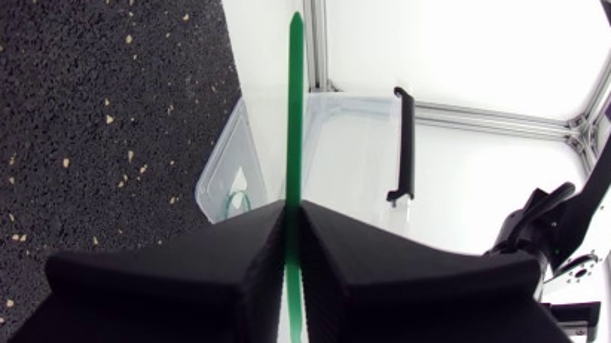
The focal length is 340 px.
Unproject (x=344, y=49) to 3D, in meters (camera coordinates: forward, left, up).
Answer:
(0.730, -0.090, 0.275)

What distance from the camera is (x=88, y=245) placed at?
165mm

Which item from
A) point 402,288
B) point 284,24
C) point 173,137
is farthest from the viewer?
point 284,24

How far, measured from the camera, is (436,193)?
27.09 inches

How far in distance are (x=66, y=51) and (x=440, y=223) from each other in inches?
26.27

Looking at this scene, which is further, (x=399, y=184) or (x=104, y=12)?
(x=399, y=184)

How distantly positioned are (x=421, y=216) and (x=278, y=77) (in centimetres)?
39.3

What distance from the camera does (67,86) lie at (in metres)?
0.13

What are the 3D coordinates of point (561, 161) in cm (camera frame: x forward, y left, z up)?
(70.0, -66.7, -0.3)

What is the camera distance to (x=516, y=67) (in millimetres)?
647

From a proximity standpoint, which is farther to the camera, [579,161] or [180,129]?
[579,161]

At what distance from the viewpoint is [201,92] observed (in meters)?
0.27

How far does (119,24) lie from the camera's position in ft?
0.52

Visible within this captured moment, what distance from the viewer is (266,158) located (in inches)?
20.99

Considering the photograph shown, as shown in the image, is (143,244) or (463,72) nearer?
(143,244)

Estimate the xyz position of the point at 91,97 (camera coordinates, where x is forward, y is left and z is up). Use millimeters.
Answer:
(152, 115, 36)

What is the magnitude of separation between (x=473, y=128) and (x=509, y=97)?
124 millimetres

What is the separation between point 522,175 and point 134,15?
0.82m

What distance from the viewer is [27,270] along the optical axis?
12.0cm

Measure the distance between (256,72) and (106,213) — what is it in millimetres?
303

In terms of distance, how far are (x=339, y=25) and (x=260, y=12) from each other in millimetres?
324

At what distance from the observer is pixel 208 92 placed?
28.5 centimetres

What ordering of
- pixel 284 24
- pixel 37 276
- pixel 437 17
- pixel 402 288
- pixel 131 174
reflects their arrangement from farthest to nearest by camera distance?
pixel 437 17 > pixel 284 24 > pixel 131 174 > pixel 37 276 > pixel 402 288
